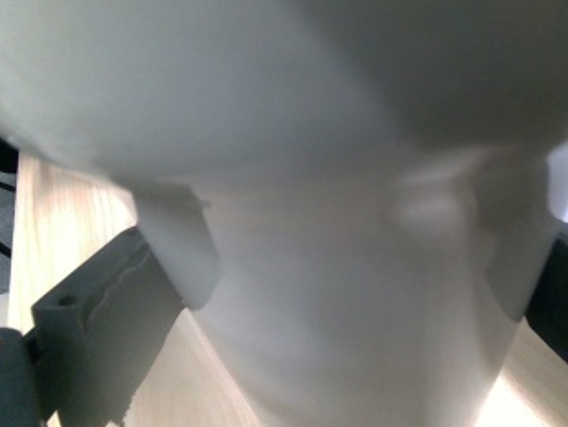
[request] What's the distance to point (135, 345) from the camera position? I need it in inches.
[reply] Approximately 3.0 in.
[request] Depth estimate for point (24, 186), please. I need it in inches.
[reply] 12.8 in from the camera.
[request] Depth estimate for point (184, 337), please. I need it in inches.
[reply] 7.6 in or so.
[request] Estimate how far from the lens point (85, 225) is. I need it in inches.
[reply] Around 10.8 in.
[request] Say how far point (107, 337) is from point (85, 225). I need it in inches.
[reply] Approximately 9.0 in.
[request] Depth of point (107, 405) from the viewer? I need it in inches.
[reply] About 2.8 in from the camera.
